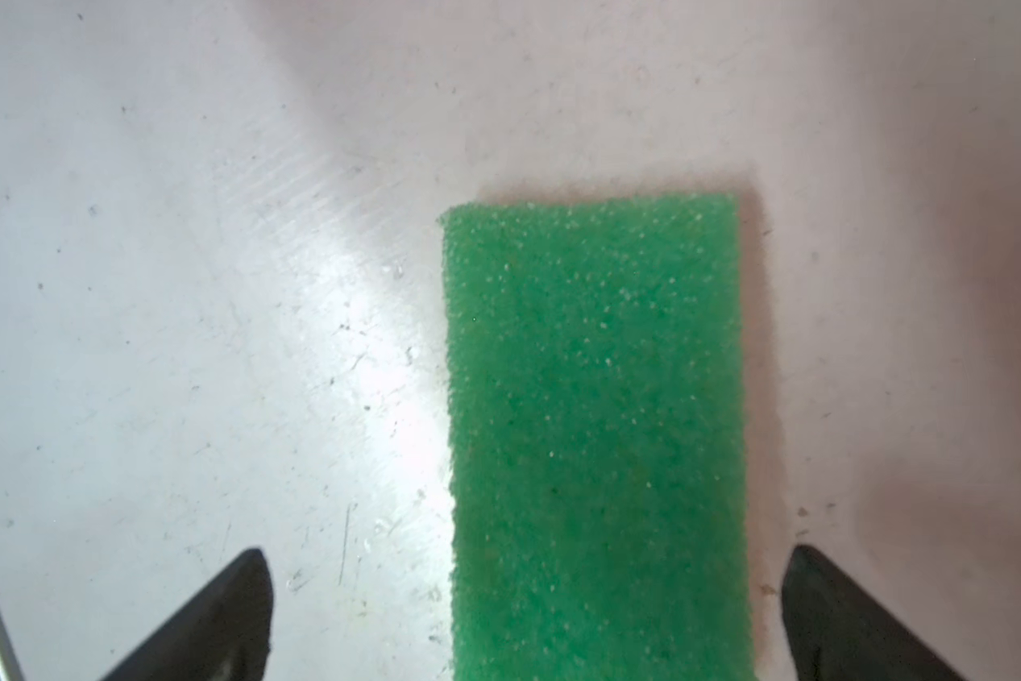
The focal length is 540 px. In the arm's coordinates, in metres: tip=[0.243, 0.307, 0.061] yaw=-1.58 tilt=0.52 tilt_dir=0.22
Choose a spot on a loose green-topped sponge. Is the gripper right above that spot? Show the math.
Loose green-topped sponge: pixel (601, 457)
Going straight down, the gripper lands at: (549, 486)
Gap right in the image ≈ 0.014 m
Gap up in the image ≈ 0.008 m
Image right, in the arm's axes = (cos(yaw), sin(yaw)) = (cos(-1.58), sin(-1.58)) = (-0.009, -1.000)
Image up, in the arm's axes = (-sin(yaw), cos(yaw)) = (1.000, -0.009)
Move = gap right × image right + gap up × image up = 0.014 × (-0.009, -1.000) + 0.008 × (1.000, -0.009) = (0.008, -0.014) m
New position = tip + move = (0.243, 0.307) + (0.008, -0.014) = (0.251, 0.293) m
Distance to move = √(0.008² + (-0.014)²) = 0.016 m
Lined up (within 0.02 m)? 0.016 < 0.02, so yes
